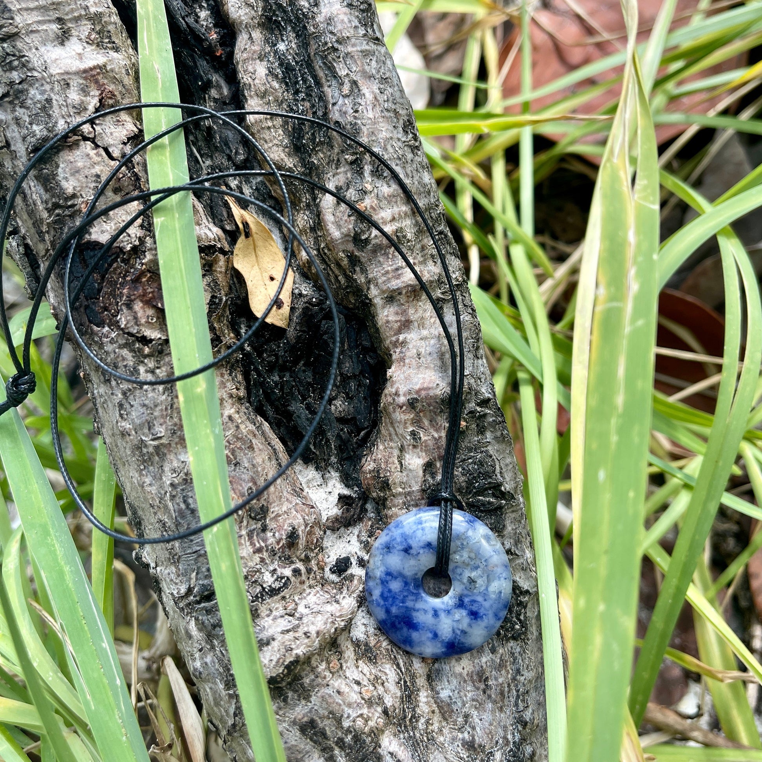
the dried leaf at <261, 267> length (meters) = 0.030
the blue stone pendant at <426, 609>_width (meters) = 0.030
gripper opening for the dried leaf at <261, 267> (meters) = 0.010
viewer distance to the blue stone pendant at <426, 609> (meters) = 0.169
